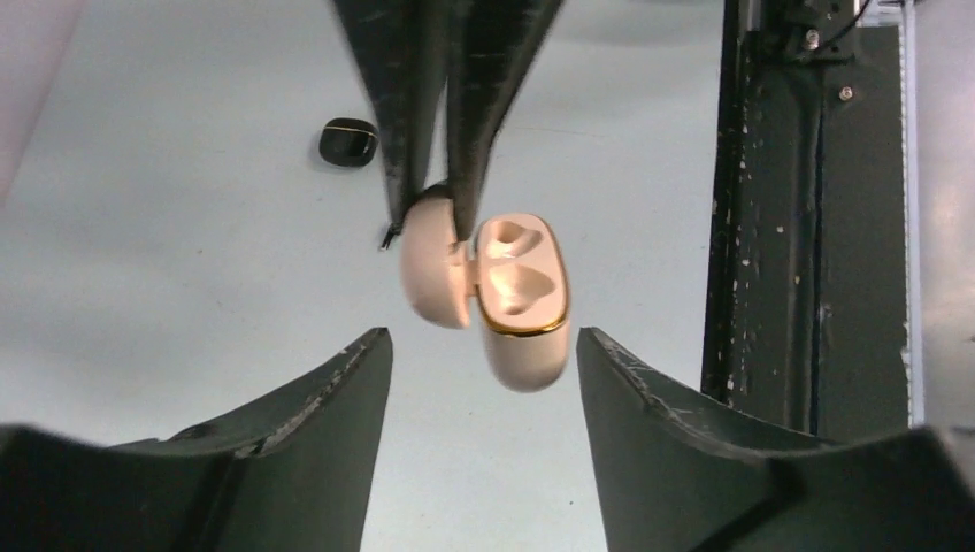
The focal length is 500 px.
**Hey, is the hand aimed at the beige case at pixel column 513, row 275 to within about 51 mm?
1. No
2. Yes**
2

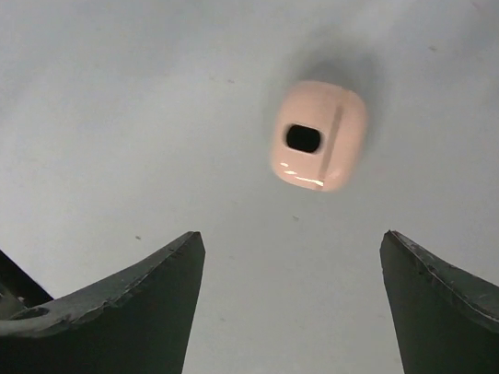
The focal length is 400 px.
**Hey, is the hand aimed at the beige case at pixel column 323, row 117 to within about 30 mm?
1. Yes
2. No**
1

